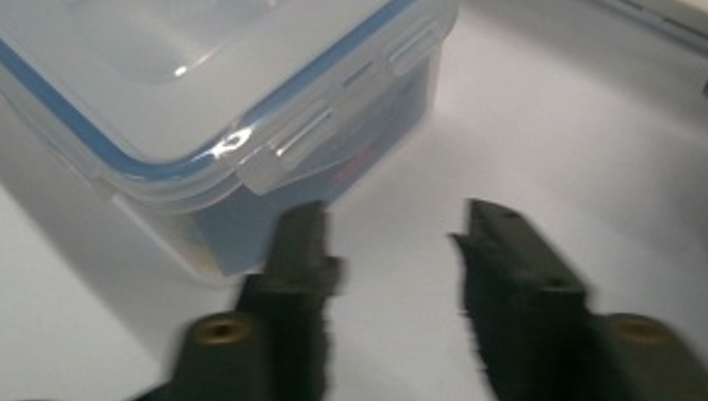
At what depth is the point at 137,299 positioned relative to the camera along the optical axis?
177 millimetres

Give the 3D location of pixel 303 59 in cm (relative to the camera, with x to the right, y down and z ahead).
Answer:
(-1.3, -3.6, 13.8)

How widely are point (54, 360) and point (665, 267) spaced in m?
0.199

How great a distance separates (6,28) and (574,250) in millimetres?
187

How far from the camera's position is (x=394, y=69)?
0.150 m

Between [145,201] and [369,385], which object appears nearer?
[145,201]

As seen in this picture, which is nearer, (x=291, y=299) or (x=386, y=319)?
(x=291, y=299)

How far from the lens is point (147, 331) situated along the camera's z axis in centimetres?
17.1

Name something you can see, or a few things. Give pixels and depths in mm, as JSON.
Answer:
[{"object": "box", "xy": [164, 33], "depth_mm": 144}]

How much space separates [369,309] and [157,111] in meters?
0.088

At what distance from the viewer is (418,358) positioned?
0.528 ft

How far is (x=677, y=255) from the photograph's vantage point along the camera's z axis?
0.175 m

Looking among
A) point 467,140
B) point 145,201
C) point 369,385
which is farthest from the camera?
point 467,140

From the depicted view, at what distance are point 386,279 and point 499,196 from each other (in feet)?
0.171

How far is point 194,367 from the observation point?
6.2 centimetres

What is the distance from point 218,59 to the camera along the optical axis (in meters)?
0.139

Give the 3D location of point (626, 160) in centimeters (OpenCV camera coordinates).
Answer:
(10.1, -1.5, 19.7)

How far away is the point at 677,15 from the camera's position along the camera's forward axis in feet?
0.732
